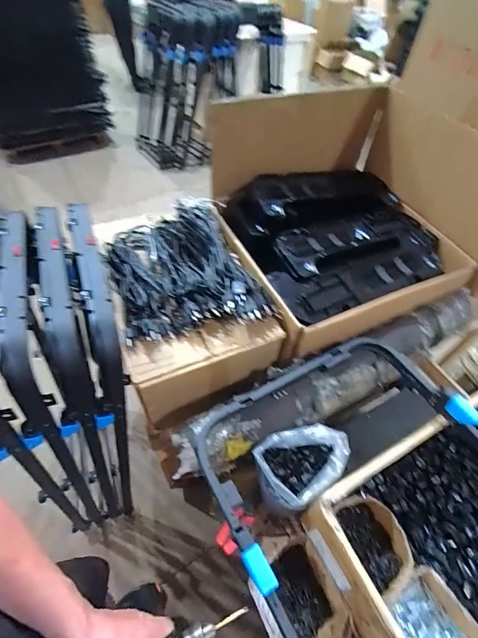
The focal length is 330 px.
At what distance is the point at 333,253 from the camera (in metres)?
0.922

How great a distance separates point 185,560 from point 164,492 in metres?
0.245

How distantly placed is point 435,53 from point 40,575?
4.202 feet

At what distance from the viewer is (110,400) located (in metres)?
0.649

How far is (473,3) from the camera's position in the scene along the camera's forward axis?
0.705 meters

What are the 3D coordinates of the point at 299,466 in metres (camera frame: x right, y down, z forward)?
(0.129, 0.312, 0.707)

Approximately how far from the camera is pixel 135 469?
1379mm

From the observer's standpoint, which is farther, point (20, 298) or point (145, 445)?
point (145, 445)

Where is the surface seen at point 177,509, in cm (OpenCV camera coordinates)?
(-24.0, 74.6, 130.6)

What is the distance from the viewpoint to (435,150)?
1104 mm

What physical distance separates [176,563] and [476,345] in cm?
165.3

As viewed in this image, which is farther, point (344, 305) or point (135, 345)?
point (344, 305)

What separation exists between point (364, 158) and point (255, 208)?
0.480m

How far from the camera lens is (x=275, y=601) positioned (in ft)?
1.535

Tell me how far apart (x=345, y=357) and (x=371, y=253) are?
0.332 m

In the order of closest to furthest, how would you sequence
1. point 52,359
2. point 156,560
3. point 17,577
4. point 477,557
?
point 17,577 < point 52,359 < point 477,557 < point 156,560

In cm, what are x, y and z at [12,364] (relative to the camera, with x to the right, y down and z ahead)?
(-38.2, 7.7, 56.1)

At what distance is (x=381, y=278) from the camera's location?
85.5 cm

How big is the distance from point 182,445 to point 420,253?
0.785 meters

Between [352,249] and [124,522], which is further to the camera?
[124,522]

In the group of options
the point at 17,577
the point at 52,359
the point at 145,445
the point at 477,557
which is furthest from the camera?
the point at 145,445

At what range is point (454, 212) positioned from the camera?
1.260m

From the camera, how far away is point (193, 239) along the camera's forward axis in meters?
0.827
